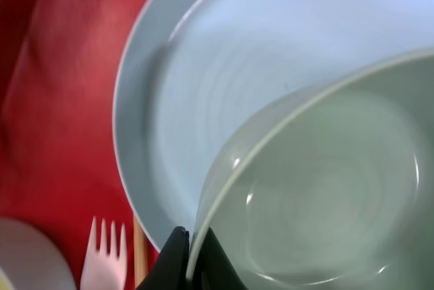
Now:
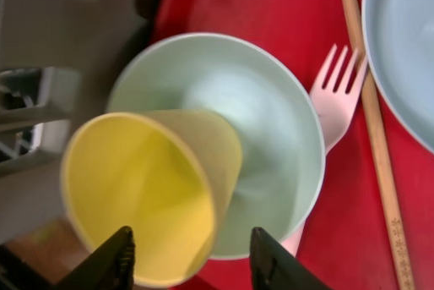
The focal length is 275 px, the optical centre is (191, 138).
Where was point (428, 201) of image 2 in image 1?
out of view
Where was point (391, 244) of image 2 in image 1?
out of view
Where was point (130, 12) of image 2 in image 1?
out of view
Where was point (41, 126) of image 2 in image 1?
out of view
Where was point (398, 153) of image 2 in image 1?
out of view
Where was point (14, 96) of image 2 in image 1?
out of view
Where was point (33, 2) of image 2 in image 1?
out of view
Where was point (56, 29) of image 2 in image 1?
out of view
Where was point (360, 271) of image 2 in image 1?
out of view
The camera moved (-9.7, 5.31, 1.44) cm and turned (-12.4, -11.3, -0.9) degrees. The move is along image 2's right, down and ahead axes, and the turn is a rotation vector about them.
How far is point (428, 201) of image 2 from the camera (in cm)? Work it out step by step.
Same point in image 1: out of view, so can't triangulate
Estimated depth ≈ 14.9 cm
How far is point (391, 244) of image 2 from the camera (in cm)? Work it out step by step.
Same point in image 1: out of view, so can't triangulate
Estimated depth ≈ 15.8 cm
